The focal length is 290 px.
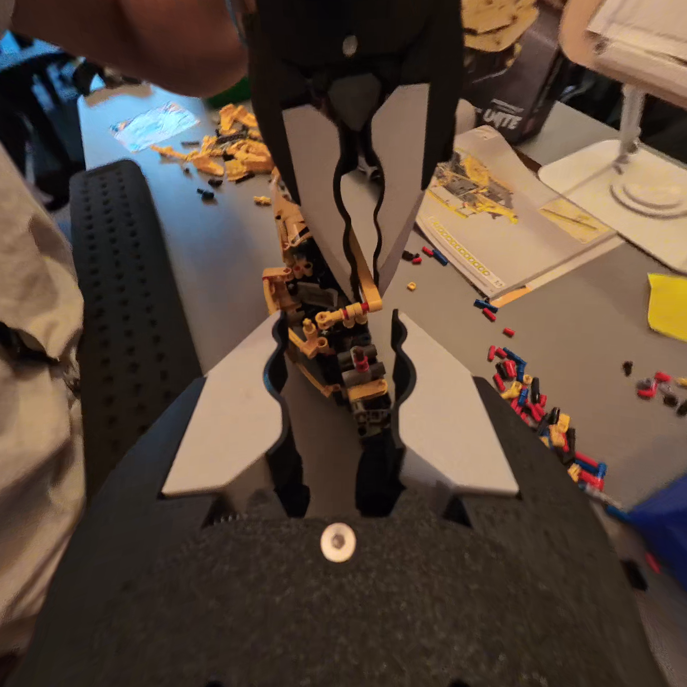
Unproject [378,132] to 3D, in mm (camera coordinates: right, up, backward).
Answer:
(16, 97, -133)

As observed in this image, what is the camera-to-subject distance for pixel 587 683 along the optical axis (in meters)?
0.036

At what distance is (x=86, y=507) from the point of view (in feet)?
0.699

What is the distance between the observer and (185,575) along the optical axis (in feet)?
0.150

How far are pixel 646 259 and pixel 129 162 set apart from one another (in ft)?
2.279

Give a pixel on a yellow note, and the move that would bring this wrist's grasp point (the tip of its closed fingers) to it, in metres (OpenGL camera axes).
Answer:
(669, 305), offset (0.329, 0.024, -0.137)

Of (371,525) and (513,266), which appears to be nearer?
(371,525)

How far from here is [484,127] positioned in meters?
0.417

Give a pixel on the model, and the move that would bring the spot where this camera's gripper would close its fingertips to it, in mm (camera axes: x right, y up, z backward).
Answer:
[358,375], offset (9, -33, -11)

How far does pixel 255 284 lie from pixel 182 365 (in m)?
0.121

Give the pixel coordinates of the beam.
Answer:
(358, 257)

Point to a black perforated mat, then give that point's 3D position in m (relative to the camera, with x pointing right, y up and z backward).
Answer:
[122, 278], at (-0.245, 0.072, -0.320)

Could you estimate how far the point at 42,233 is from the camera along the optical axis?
26.9 centimetres

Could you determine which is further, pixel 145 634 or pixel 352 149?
pixel 352 149

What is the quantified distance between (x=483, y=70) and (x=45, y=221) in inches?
22.54

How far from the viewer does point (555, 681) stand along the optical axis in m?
0.036

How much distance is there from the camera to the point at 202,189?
0.413 metres

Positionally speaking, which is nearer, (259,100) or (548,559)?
(548,559)

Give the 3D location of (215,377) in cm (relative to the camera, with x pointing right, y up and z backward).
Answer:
(-4.1, -1.1, -9.2)

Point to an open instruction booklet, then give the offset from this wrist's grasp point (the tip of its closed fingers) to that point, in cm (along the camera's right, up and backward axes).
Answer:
(502, 223), offset (19.8, 13.5, -20.6)

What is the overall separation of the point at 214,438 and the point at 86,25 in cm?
36.6

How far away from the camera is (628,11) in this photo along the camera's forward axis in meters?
0.265
